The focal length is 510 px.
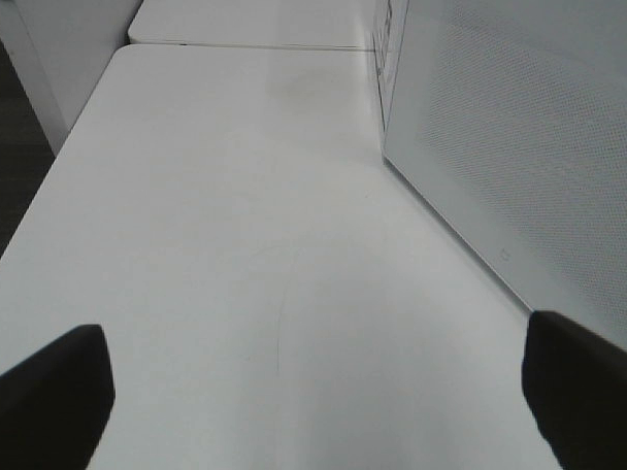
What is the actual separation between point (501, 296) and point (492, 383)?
0.083 metres

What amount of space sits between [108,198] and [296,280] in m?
0.210

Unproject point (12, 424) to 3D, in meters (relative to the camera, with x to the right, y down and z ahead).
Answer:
(-0.049, 0.031, 0.085)

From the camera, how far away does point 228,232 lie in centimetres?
47.4

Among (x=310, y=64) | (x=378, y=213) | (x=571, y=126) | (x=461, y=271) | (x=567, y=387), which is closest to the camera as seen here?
(x=567, y=387)

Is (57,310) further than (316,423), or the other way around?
(57,310)

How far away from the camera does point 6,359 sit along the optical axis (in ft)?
1.268

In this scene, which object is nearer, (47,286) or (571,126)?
(571,126)

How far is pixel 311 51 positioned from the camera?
692mm

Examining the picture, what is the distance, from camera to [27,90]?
52.4cm

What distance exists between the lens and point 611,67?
28.0cm

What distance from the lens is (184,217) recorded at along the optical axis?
19.08 inches

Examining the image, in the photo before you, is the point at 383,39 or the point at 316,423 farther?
the point at 383,39

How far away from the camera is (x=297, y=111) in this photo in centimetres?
60.0

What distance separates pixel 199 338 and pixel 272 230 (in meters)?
0.125

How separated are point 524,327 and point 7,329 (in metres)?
0.409

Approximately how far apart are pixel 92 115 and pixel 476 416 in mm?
505

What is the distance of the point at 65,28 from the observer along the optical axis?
0.546 metres

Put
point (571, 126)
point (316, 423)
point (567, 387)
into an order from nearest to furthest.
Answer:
point (567, 387)
point (571, 126)
point (316, 423)

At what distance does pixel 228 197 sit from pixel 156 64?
27.1 cm

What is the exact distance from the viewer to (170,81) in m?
0.634

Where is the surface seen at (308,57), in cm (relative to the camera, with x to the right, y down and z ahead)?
(-0.6, -24.0, 68.0)

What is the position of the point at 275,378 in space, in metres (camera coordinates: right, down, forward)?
(-0.028, 0.106, 0.380)
